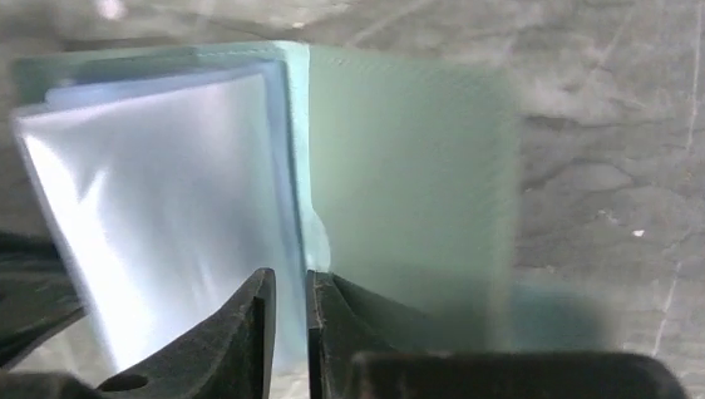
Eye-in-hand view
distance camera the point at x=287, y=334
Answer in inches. About 6.8 in from the camera.
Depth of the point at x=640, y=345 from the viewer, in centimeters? The point at x=640, y=345 sits about 16.8 cm away.
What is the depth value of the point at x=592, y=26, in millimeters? The camera is 137 mm from the point at x=592, y=26.
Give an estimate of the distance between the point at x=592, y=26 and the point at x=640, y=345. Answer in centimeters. Somewhere around 9.5 cm.
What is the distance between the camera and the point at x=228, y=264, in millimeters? Close to 158 mm.
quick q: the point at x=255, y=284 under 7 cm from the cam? no
